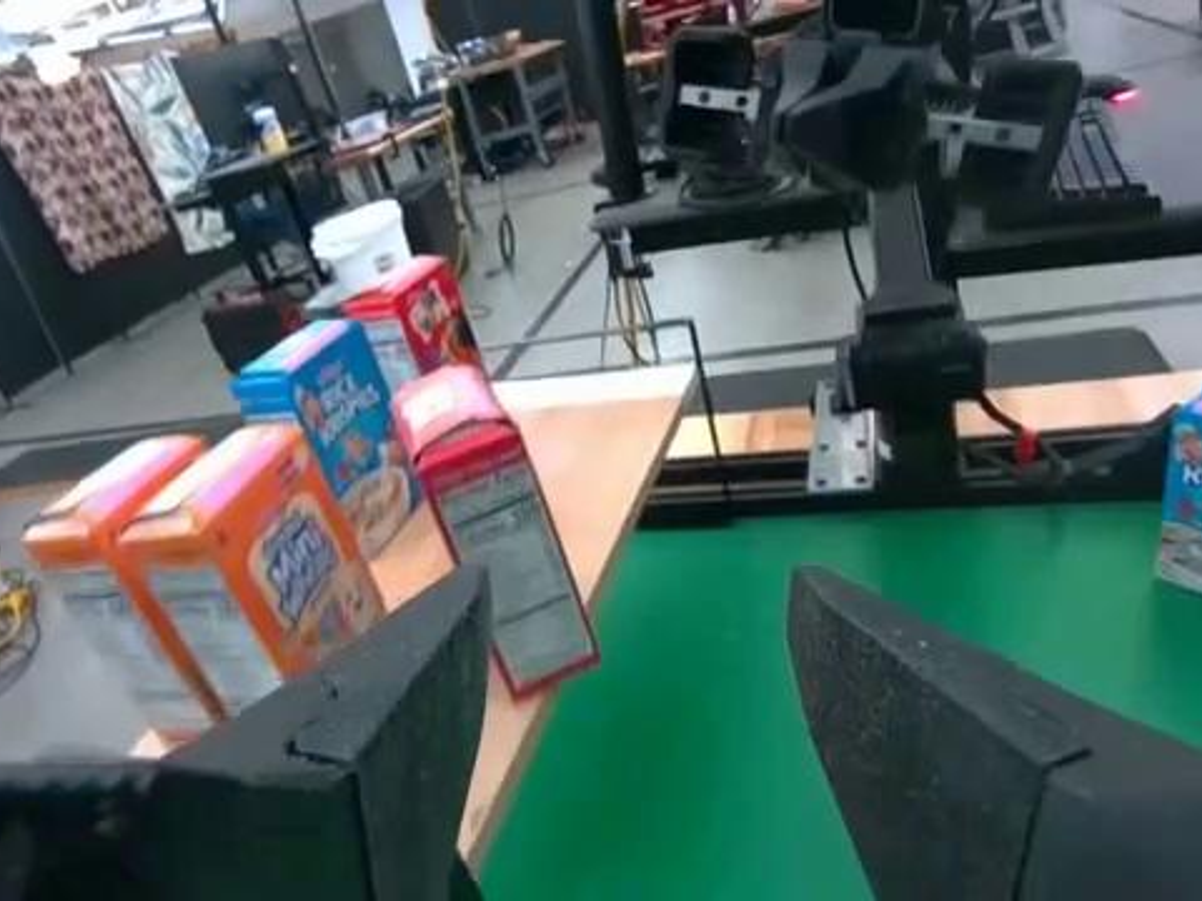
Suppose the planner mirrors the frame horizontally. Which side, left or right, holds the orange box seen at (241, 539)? right
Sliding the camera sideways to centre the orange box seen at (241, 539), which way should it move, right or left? left
